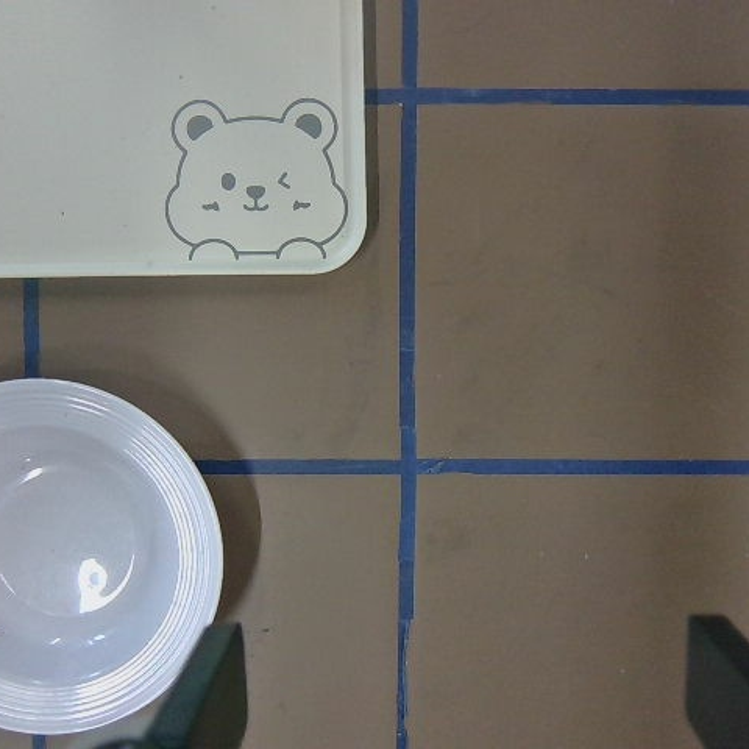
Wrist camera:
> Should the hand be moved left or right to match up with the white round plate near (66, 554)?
My answer: left.
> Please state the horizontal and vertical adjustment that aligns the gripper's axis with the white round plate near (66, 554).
The gripper should go 23.7 centimetres to the left and 8.9 centimetres down.
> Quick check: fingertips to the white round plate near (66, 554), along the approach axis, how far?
About 30.7 centimetres.
